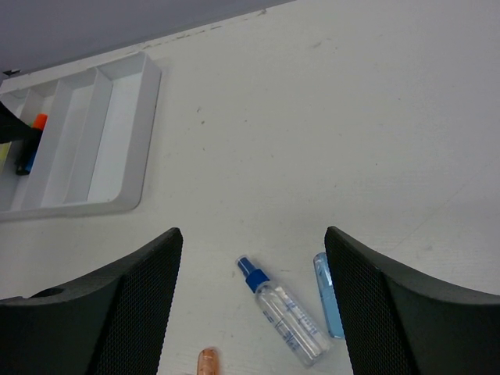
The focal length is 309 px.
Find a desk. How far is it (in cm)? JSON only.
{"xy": [328, 117], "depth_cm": 39.6}
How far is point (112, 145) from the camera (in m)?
0.513
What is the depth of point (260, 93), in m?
0.448
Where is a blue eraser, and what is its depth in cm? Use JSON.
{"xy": [328, 297], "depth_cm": 31.2}
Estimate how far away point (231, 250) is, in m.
0.379
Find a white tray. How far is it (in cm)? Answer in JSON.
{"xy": [145, 136], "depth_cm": 48.0}
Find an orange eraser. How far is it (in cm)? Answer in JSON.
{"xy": [206, 362], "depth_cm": 33.2}
